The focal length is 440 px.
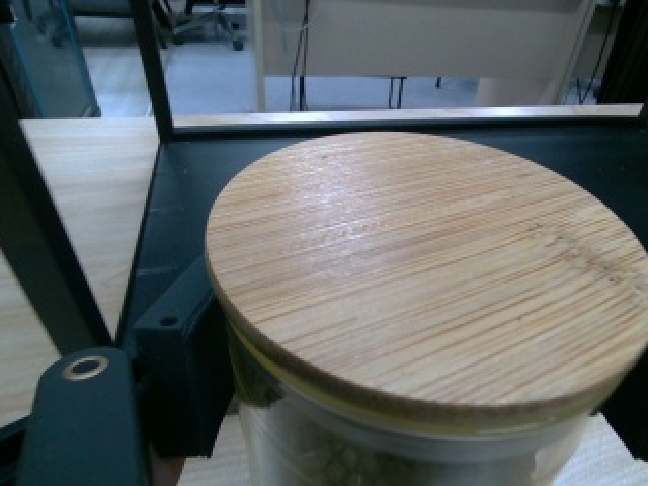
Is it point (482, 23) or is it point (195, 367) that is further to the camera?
point (482, 23)

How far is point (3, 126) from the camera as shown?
86 mm

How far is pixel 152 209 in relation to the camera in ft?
0.749

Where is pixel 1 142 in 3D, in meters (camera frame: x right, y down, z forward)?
(-0.060, -0.019, 0.087)

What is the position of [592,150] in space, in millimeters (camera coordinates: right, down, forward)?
(197, -68, 306)

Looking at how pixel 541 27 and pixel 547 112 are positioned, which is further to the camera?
pixel 541 27

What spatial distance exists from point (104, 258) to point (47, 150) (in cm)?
13.1

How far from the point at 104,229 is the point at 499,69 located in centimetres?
162.4

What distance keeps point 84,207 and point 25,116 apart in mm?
1072

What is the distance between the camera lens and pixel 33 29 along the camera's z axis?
4.288ft

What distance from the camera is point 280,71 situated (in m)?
1.439

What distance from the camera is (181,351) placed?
6.8 cm

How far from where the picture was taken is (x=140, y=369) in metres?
0.070

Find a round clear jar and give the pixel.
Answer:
(408, 448)

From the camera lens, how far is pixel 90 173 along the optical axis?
278 mm

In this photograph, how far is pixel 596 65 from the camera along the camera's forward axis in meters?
1.564
